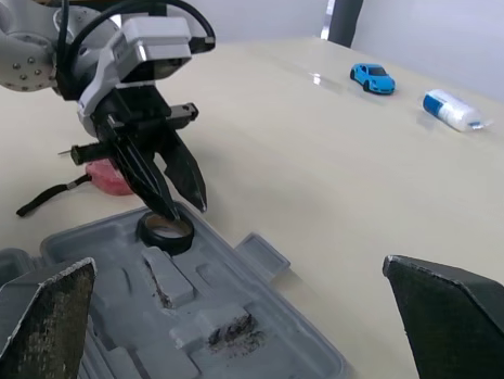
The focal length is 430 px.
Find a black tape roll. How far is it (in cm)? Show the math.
Position in the image: (152, 224)
Opposite edges: (136, 232), (193, 234)
Span in the image = √((193 − 136)² + (234 − 232)²) = 57 px
Real span ≈ 4.3 cm
Distance from the camera = focal length × real span ÷ span in the image = 430 × 4.3 ÷ 57 = 32.4 cm
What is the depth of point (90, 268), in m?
0.098
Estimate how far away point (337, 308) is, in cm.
28.9
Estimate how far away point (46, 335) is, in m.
0.072
